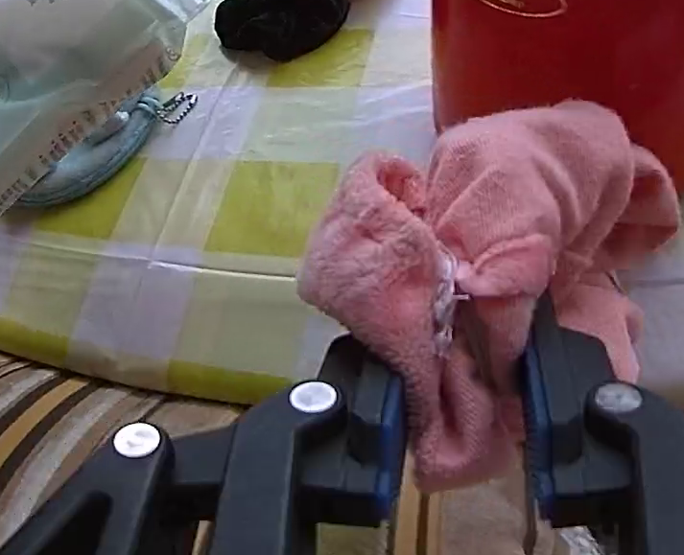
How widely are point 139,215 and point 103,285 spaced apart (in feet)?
0.140

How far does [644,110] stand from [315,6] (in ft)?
0.732

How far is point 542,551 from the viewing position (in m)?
0.174

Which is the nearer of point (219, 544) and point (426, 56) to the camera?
point (219, 544)

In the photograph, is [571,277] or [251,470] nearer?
[251,470]

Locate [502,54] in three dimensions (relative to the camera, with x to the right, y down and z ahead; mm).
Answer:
(53, -75, 183)

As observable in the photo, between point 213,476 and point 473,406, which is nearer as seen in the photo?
point 213,476

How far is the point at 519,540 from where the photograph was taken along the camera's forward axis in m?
0.175

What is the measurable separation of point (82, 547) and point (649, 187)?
13.5cm

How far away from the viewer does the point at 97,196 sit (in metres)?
0.308

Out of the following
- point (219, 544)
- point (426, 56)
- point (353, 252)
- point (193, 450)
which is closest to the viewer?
point (219, 544)

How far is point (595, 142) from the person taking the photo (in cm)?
11.7

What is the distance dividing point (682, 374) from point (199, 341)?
195mm

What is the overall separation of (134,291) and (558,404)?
23.0 cm

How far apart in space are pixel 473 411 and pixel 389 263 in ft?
0.097

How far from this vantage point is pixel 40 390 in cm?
24.1

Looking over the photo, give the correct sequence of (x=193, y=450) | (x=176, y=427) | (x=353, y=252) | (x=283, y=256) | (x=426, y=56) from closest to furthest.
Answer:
1. (x=193, y=450)
2. (x=353, y=252)
3. (x=176, y=427)
4. (x=283, y=256)
5. (x=426, y=56)

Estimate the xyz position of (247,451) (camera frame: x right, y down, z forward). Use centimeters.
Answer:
(-1.3, 2.4, 7.7)

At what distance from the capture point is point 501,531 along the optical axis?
17.6 centimetres

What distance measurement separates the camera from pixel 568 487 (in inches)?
2.76

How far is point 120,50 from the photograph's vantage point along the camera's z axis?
0.547 ft

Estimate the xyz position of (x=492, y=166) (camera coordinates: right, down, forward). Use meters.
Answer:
(0.030, -0.022, 0.112)

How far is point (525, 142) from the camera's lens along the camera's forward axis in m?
0.114
